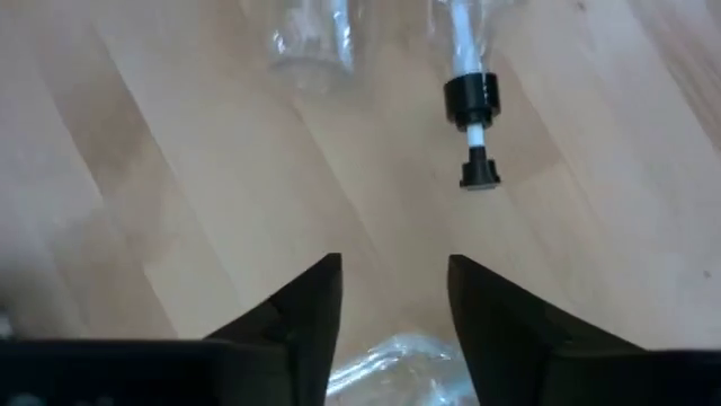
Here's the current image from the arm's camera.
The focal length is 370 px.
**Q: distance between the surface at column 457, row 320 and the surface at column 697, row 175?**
Approximately 26.2 centimetres.

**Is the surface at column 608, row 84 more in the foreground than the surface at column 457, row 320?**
Nope

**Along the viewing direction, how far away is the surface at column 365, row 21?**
That's 24.8 centimetres.

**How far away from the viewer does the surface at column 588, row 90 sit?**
Roughly 25.0 centimetres from the viewpoint.

